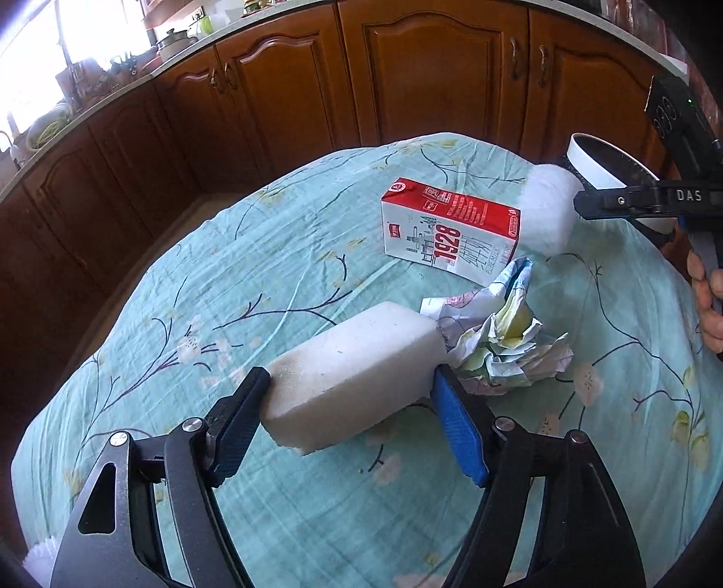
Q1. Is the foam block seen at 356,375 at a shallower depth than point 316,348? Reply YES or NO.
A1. YES

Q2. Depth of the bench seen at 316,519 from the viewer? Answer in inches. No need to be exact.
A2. roughly 4 in

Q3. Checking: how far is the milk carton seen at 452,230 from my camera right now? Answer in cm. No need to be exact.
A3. roughly 15 cm

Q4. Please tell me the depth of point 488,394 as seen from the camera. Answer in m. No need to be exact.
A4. roughly 0.11 m

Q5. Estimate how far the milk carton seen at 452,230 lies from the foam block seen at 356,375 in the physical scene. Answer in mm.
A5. roughly 100 mm

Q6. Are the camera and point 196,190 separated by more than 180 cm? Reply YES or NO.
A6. NO

